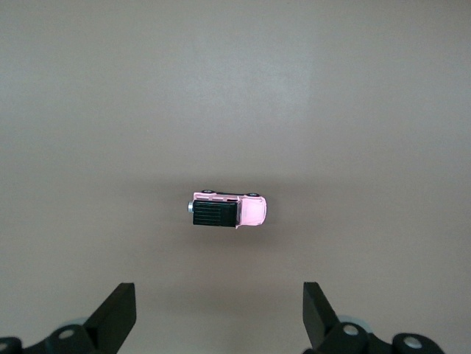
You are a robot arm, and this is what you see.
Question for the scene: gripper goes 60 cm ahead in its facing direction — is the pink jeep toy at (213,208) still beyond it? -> no
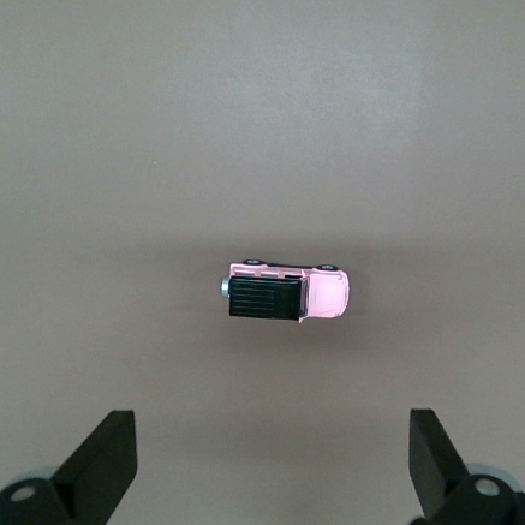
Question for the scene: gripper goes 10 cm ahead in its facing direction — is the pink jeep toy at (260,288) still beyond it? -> yes
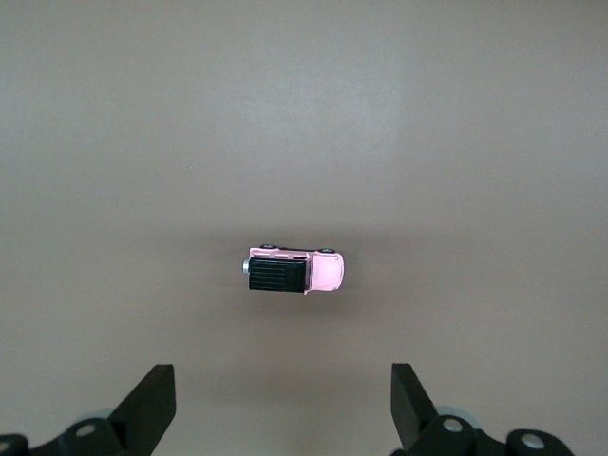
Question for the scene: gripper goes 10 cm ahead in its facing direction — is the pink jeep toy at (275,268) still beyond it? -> yes
